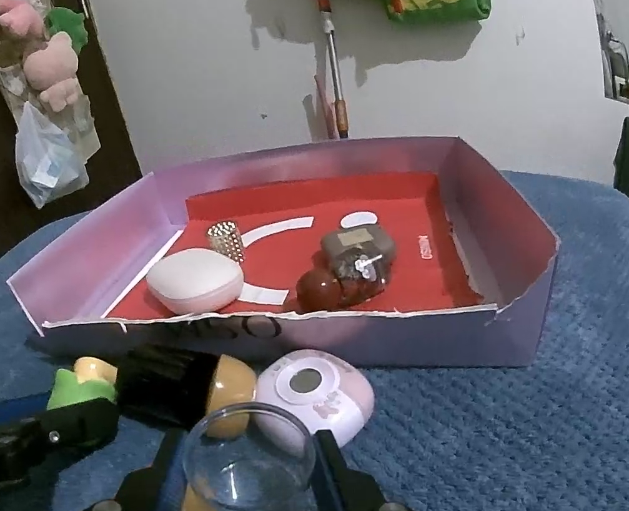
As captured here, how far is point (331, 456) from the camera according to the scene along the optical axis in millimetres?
98

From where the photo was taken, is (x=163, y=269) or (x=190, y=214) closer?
(x=163, y=269)

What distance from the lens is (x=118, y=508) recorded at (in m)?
0.06

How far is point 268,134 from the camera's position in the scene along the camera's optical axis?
1.29 m

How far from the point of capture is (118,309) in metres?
0.27

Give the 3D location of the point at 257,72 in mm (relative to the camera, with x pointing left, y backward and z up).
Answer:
(161, -1180, 623)

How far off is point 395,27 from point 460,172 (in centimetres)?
98.6

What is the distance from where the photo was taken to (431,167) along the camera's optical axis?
0.34 meters

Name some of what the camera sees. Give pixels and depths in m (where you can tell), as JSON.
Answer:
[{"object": "pale pink round gadget", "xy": [313, 393], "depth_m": 0.146}, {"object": "clear glass cup", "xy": [248, 487]}]

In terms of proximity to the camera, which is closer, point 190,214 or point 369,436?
point 369,436

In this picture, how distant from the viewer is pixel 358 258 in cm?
22.7

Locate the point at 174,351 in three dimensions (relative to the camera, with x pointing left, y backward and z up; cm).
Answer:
(6.5, -16.6, -4.4)

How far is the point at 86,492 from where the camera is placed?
0.422 ft

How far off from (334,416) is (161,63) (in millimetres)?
1394

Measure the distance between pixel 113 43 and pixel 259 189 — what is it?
1.25 meters

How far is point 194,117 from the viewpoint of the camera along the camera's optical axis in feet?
4.20

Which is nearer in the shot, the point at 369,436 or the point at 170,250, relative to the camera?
the point at 369,436

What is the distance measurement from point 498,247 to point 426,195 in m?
0.13
